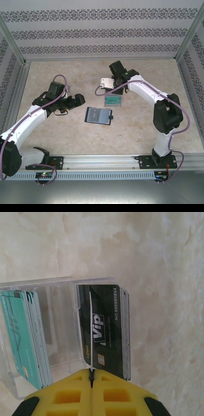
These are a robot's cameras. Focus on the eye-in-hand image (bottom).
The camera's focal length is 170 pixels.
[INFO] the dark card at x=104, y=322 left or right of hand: right
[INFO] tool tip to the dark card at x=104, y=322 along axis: 6.3 centimeters
